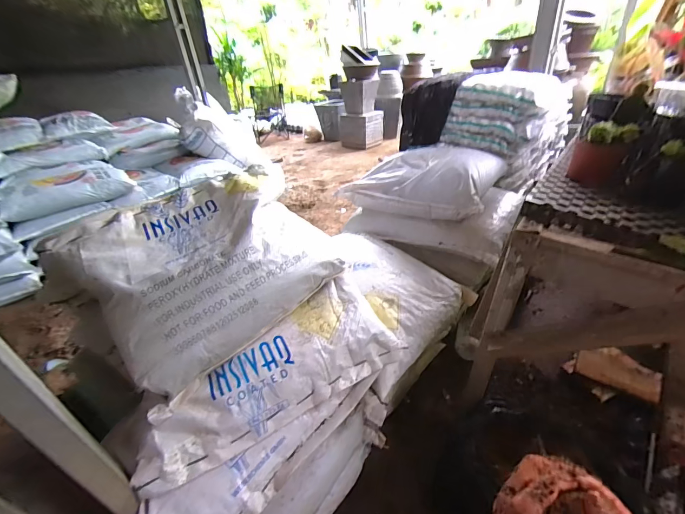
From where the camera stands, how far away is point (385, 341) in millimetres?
647

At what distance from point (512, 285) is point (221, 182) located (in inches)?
24.30

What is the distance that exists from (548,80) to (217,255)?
1.29 meters

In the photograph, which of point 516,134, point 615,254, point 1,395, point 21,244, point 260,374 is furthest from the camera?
point 21,244

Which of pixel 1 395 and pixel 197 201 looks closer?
pixel 1 395

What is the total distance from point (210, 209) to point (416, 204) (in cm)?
56.8

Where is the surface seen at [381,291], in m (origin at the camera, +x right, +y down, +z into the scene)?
(0.088, 0.078, 0.766)

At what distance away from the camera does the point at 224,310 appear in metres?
0.53

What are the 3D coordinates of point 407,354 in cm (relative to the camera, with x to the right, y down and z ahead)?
(13.1, 19.7, 68.3)

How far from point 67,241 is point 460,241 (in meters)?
0.89

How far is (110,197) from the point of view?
1.66 m

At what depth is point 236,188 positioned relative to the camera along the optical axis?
68.8cm

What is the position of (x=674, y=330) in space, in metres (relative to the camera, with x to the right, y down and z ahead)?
(0.436, 0.096, 0.443)

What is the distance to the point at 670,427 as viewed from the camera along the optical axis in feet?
1.47

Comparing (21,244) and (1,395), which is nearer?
(1,395)

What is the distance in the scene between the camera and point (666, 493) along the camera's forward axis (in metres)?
0.72

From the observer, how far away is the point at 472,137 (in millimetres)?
1175

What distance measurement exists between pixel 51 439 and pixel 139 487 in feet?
0.55

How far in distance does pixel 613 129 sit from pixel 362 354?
0.57m

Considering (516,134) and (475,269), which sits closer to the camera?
(475,269)

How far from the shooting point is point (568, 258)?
0.50 meters

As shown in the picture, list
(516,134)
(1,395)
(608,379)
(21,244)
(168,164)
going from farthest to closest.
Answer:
(168,164), (21,244), (516,134), (608,379), (1,395)

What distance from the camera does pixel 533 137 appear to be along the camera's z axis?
1084 mm
